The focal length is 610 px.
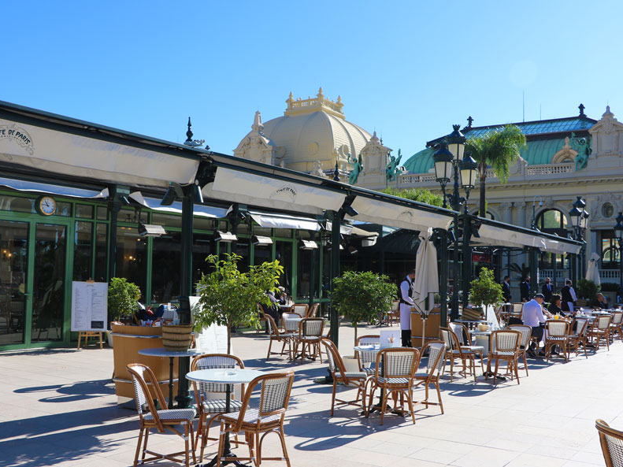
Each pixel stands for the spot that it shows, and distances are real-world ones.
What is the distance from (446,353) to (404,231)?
1108 cm

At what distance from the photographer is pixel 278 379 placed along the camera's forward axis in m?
5.48

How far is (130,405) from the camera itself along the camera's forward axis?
784cm

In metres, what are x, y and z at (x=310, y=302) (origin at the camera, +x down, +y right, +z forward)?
(2.12, -0.02, 18.69)

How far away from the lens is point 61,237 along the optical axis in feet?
46.5

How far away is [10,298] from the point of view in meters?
13.2

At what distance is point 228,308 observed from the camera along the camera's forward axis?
732 cm

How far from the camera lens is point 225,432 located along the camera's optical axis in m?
5.56

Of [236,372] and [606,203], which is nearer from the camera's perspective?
[236,372]

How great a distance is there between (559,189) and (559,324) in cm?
3257

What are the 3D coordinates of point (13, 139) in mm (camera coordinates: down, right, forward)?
(-804, -2553, 5267)

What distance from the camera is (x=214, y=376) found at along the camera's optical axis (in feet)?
19.5

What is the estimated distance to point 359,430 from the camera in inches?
278

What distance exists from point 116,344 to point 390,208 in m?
4.79

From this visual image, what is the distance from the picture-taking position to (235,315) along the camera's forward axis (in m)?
7.36

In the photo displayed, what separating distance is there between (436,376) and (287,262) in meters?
12.8

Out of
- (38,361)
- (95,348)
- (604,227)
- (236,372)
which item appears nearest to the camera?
(236,372)

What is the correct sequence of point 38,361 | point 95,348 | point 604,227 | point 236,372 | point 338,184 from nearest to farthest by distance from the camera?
point 236,372 < point 338,184 < point 38,361 < point 95,348 < point 604,227

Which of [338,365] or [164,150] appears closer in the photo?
[164,150]

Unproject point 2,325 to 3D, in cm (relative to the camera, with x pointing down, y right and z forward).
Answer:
(195, -654, 1302)

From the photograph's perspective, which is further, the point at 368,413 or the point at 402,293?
the point at 402,293

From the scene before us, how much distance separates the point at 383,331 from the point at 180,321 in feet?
9.96

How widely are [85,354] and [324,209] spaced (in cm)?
674
